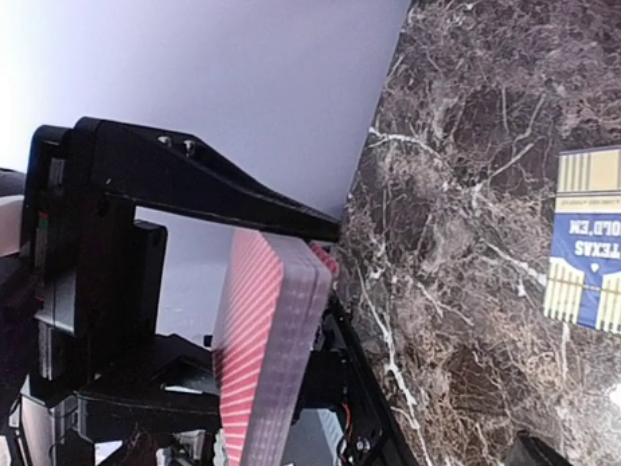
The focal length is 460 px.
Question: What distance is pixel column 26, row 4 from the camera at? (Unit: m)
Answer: Pixel column 26, row 4 sits about 0.412 m away.

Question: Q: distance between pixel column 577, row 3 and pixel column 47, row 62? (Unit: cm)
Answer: I get 52.2 cm.

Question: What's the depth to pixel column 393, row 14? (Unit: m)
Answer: Close to 0.508 m.

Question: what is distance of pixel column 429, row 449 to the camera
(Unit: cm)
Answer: It's 32.4 cm away.

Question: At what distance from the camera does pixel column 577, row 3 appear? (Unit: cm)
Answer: Close to 23.5 cm.

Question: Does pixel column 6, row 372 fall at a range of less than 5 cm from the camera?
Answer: No.

